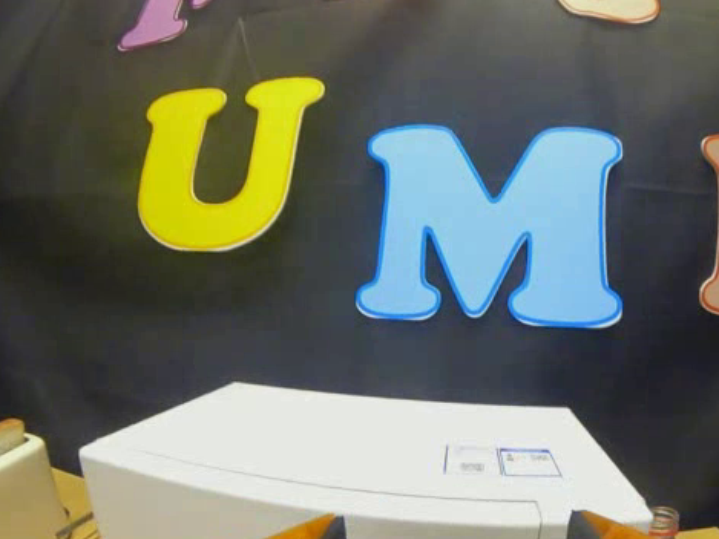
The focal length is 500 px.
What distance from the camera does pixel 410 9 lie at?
2.331 ft

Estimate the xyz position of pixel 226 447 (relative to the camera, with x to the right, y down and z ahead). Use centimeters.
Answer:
(-11.0, 15.4, 36.0)

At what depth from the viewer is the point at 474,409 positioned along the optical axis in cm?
50.2

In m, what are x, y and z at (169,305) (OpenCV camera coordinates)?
(-0.292, 0.055, 0.728)

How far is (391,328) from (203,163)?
414 millimetres

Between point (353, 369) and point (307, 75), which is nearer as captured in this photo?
point (353, 369)

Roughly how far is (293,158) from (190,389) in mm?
413

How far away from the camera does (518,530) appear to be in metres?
0.24

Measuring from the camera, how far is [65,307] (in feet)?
2.54

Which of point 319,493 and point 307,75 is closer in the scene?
point 319,493

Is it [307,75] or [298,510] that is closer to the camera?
[298,510]

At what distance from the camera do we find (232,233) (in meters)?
0.71

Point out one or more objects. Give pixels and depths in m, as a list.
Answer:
- white boxy microwave (376, 518): 0.261 m

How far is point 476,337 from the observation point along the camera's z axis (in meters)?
0.61

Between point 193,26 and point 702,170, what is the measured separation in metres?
0.91

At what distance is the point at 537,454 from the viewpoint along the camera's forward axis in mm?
350

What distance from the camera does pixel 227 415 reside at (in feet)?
1.50

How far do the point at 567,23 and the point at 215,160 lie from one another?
1.918 ft
